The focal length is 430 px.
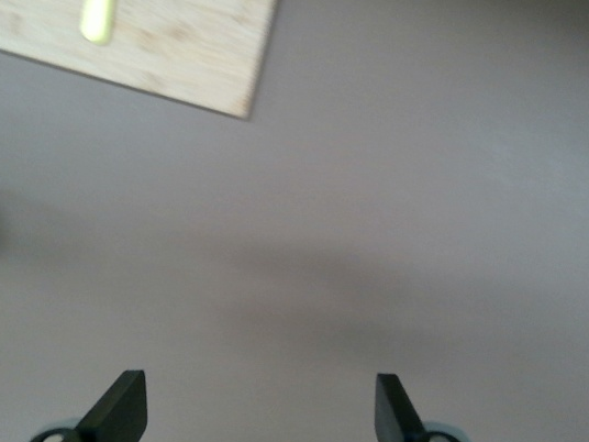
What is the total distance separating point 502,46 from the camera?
1.531 ft

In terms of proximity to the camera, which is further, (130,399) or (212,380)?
(212,380)

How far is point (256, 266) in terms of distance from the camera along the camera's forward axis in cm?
48.4

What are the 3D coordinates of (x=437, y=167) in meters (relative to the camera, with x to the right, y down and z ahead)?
(0.162, -0.060, 0.482)

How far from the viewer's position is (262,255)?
0.482 meters

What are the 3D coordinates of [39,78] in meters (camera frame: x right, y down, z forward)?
(-0.264, -0.147, 0.437)

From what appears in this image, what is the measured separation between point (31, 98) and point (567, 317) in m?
0.666

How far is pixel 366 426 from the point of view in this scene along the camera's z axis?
1.725ft

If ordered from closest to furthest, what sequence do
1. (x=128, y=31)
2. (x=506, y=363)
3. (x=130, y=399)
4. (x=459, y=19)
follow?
(x=130, y=399)
(x=128, y=31)
(x=459, y=19)
(x=506, y=363)

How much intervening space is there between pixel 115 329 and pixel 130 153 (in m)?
0.201

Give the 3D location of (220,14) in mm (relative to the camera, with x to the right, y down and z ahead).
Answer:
(-74, -206, 427)

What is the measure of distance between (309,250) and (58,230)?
27.7 centimetres

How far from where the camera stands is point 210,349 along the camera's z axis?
19.48 inches

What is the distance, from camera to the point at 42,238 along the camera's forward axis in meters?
0.461

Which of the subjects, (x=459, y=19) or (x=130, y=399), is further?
(x=459, y=19)

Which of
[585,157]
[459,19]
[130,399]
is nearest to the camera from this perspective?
[130,399]

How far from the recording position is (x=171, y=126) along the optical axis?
1.489 feet

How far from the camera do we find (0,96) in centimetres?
43.6

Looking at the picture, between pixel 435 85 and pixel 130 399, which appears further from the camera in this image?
pixel 435 85

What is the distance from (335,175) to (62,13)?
31.8 cm

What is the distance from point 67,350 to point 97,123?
0.259 meters

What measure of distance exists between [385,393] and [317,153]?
1.178ft

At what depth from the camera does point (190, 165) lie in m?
0.461
